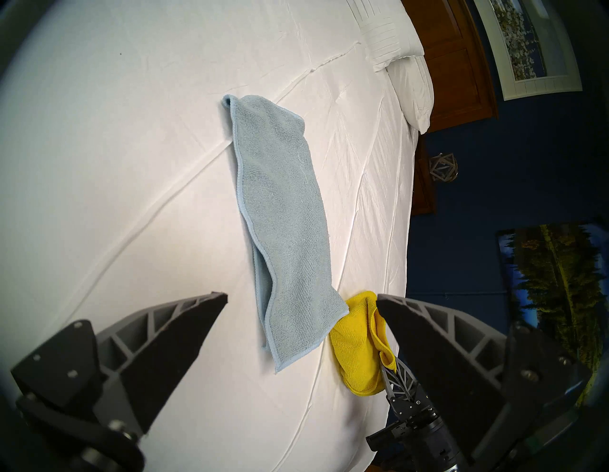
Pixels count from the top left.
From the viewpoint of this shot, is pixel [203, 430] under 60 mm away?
nope

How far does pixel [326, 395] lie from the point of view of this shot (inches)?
about 10.8 in

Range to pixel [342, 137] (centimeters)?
about 46.2 cm

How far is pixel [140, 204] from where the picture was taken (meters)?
about 0.133 m

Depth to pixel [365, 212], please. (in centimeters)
about 51.1 cm

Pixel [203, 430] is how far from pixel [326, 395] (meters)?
about 0.178 m

